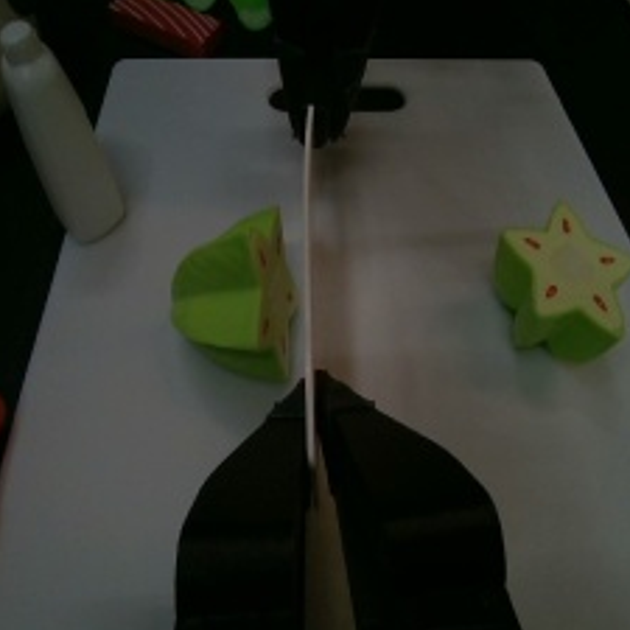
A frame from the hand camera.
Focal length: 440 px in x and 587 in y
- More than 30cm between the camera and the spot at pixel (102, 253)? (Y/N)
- N
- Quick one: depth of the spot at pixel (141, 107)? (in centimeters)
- About 21.6cm
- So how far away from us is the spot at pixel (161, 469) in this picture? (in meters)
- About 0.137m
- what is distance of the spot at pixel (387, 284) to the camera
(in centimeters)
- About 17.8cm
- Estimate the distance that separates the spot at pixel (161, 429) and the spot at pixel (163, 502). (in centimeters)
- About 1.9cm
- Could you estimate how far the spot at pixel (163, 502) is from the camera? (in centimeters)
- About 13.3cm
